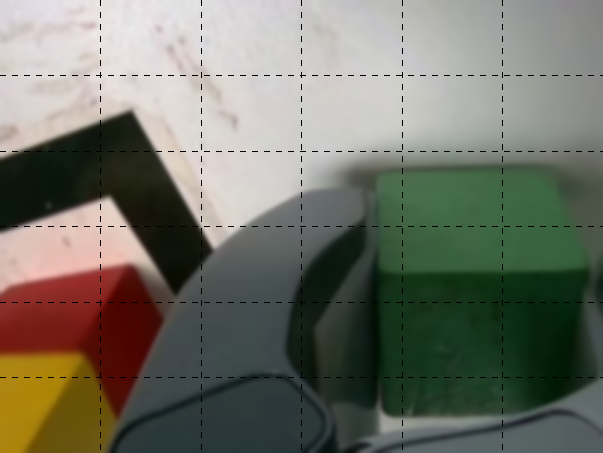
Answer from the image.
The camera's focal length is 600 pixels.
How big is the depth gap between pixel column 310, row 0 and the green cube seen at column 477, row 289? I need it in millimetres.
26 mm.

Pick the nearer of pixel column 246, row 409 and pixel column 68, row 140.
Pixel column 246, row 409.

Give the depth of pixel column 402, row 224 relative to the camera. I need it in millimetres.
114 mm.

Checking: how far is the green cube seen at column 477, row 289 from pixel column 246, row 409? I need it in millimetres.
47 mm.

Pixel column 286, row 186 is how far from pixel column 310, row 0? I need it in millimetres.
44 mm.

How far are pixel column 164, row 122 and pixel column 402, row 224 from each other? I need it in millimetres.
65 mm.

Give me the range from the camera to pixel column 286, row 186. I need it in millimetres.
151 mm.

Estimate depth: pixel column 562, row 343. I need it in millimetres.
101 mm.

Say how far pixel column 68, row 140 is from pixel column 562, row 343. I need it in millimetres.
122 mm.

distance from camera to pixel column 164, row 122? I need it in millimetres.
146 mm.

